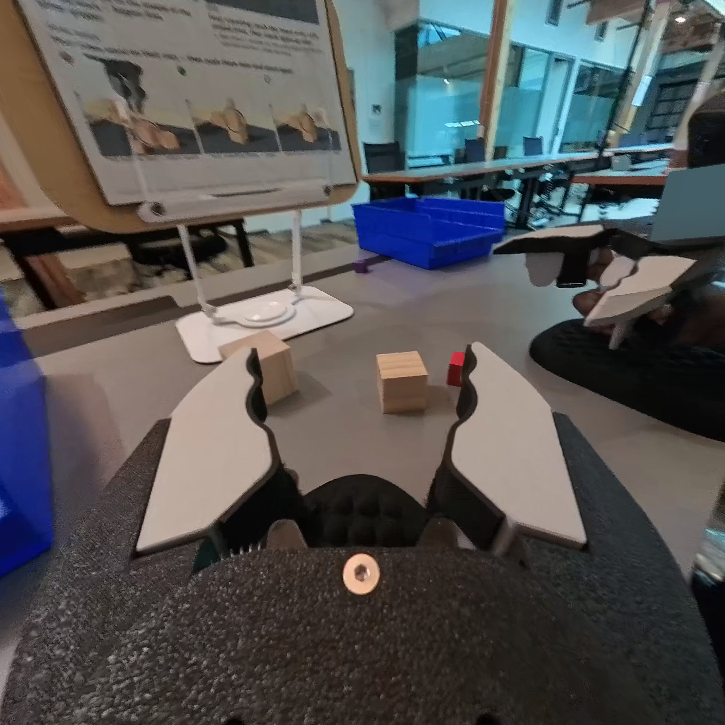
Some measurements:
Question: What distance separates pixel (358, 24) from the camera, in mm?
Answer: Around 4252 mm

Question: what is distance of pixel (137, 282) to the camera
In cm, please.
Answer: Around 288.9 cm

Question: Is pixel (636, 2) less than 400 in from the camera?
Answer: Yes

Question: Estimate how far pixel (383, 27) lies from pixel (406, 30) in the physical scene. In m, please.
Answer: Around 0.328 m

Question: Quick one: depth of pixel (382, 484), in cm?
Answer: Around 19.4 cm

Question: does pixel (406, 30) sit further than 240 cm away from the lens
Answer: Yes

